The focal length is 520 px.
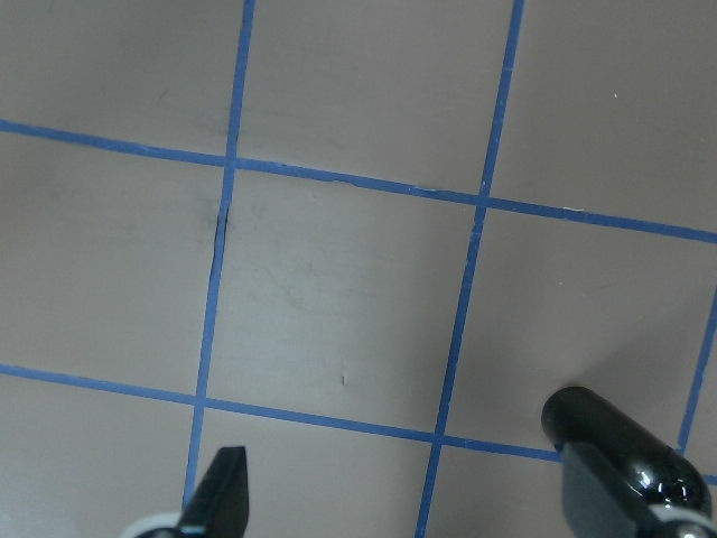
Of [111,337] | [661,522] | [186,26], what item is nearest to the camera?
[661,522]

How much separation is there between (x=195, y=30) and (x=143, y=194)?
159 millimetres

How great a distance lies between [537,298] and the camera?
0.500m

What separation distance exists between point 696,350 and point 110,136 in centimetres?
60.0

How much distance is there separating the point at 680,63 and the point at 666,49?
0.018m

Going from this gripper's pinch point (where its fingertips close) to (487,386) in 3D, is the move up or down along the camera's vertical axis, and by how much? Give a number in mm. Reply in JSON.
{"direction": "down", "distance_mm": 58}

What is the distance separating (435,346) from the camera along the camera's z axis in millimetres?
508

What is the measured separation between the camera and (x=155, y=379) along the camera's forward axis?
516 millimetres

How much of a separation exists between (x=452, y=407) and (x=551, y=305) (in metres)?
0.140

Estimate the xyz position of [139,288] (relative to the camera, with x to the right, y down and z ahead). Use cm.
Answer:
(-21.9, 2.0, 50.5)

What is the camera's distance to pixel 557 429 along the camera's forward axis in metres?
0.478

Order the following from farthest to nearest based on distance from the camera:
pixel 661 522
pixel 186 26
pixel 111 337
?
pixel 111 337
pixel 186 26
pixel 661 522

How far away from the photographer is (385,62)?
476mm

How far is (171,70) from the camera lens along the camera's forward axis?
480mm

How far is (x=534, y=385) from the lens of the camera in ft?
1.676

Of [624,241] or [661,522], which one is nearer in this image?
[661,522]

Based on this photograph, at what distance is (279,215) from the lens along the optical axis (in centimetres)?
49.5

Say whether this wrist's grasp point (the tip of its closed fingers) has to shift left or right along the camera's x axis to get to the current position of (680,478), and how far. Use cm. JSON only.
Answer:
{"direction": "right", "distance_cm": 20.4}

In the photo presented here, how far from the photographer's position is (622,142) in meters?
0.481

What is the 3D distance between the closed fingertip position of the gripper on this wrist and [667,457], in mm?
296

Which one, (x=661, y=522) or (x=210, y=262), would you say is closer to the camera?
(x=661, y=522)

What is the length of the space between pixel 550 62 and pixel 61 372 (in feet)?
1.833

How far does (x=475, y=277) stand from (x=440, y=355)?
8.4 cm

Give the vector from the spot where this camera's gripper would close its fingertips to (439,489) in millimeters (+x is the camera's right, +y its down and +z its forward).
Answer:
(65, 166, 365)

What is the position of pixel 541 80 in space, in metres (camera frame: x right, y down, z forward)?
(0.164, -0.173, 0.476)

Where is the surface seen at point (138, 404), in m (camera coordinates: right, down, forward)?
(-0.226, 0.136, 0.520)

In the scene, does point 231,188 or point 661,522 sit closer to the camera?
point 661,522
